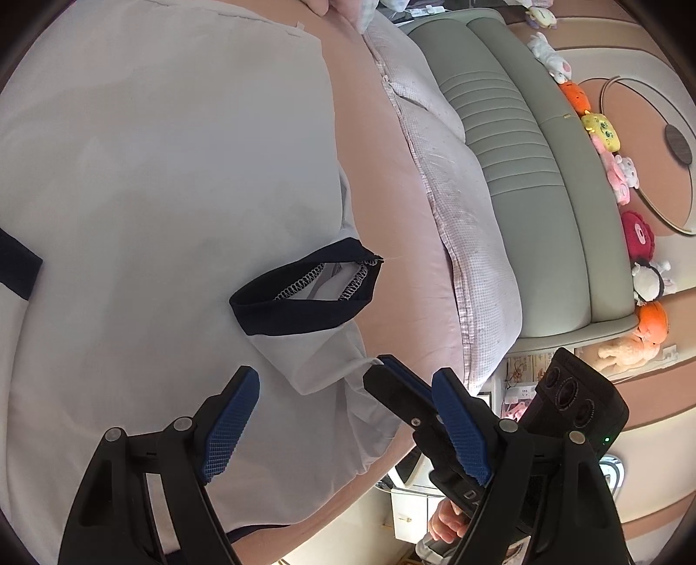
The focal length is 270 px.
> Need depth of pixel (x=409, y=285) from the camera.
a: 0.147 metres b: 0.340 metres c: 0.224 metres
b
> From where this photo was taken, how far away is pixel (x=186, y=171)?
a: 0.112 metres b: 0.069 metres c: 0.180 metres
a
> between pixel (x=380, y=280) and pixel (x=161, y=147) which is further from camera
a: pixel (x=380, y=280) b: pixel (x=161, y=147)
a
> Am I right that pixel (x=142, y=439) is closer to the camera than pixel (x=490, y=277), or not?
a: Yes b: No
a
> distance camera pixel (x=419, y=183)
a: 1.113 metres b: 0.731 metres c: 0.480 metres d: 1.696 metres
c
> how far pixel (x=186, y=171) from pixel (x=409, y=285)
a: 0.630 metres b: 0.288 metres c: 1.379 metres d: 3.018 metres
b
